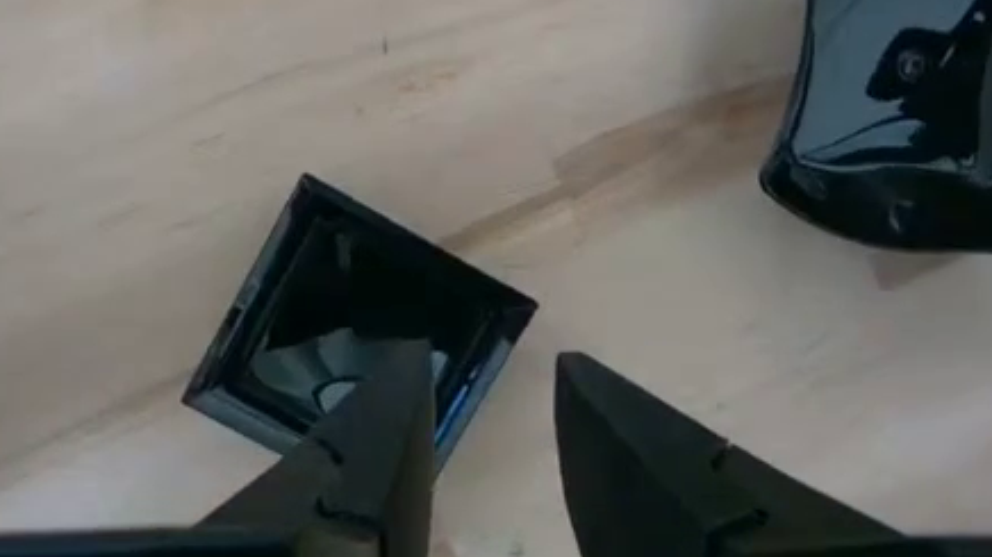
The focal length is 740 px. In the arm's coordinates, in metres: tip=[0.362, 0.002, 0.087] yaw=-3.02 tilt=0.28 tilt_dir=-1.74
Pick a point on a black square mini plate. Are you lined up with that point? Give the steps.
Black square mini plate: pixel (351, 287)
Going straight down, the gripper lands at: (453, 310)
Gap right in the picture ≈ -0.023 m
Gap up in the picture ≈ 0.006 m
Picture right, in the arm's axes = (cos(yaw), sin(yaw)) = (cos(-3.02), sin(-3.02)) = (-0.993, -0.121)
Picture up, in the arm's axes = (-sin(yaw), cos(yaw)) = (0.121, -0.993)
Move = gap right × picture right + gap up × picture up = -0.023 × (-0.993, -0.121) + 0.006 × (0.121, -0.993) = (0.024, -0.003) m
Goal = tip + move = (0.362, 0.002) + (0.024, -0.003) = (0.386, -0.001) m
Distance to move = √(0.024² + (-0.003)²) = 0.024 m
Lined up (within 0.02 m)? 0.024 ≥ 0.02, so no
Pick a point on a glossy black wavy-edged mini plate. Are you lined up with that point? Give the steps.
Glossy black wavy-edged mini plate: pixel (963, 144)
Going straight down, the gripper lands at: (453, 310)
Gap right in the picture ≈ 0.122 m
Gap up in the picture ≈ 0.039 m
Picture right, in the arm's axes = (cos(yaw), sin(yaw)) = (cos(-3.02), sin(-3.02)) = (-0.993, -0.121)
Picture up, in the arm's axes = (-sin(yaw), cos(yaw)) = (0.121, -0.993)
Move = gap right × picture right + gap up × picture up = 0.122 × (-0.993, -0.121) + 0.039 × (0.121, -0.993) = (-0.116, -0.053) m
Goal = tip + move = (0.362, 0.002) + (-0.116, -0.053) = (0.246, -0.051) m
Distance to move = √((-0.116)² + (-0.053)²) = 0.128 m
Lined up (within 0.02 m)? 0.128 ≥ 0.02, so no
